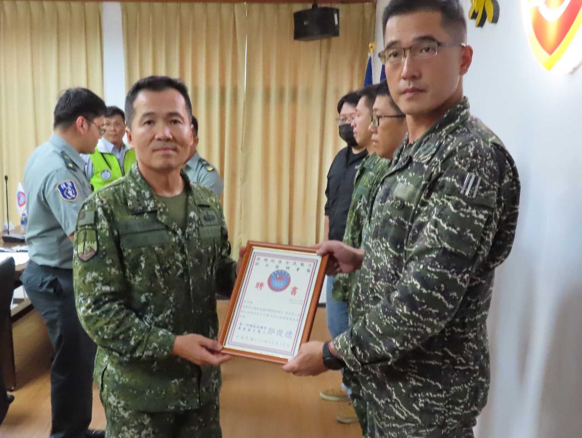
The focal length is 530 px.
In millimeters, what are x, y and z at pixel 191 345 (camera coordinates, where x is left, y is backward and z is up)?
(243, -1293, -310)

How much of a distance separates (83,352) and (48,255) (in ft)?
1.46

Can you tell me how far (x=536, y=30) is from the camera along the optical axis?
5.69ft

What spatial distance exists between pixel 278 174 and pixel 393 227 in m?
4.02

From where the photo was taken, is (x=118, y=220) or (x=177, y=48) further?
(x=177, y=48)

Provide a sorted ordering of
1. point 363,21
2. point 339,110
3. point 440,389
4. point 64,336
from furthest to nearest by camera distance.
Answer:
point 363,21
point 339,110
point 64,336
point 440,389

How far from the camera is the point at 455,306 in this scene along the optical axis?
1049 millimetres

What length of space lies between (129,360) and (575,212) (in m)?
1.27

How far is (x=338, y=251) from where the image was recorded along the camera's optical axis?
1473mm

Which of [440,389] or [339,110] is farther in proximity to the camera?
[339,110]

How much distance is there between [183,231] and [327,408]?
182cm

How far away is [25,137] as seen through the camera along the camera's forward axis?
5.07 m

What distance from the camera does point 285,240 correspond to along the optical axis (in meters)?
5.15

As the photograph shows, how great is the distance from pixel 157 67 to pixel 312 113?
4.99 feet

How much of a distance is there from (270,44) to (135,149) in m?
3.81

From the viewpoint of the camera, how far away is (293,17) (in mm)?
4882

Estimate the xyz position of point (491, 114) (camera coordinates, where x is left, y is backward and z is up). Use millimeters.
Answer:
(-831, -2229, 431)

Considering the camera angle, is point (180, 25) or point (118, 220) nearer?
point (118, 220)

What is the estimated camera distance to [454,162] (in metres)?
1.06

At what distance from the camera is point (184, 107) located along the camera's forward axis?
56.9 inches

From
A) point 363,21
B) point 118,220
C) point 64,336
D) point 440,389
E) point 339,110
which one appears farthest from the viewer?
point 363,21

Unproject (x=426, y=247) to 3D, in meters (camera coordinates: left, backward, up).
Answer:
(-0.26, -1.04, -0.06)

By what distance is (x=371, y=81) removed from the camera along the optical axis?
4.33 m
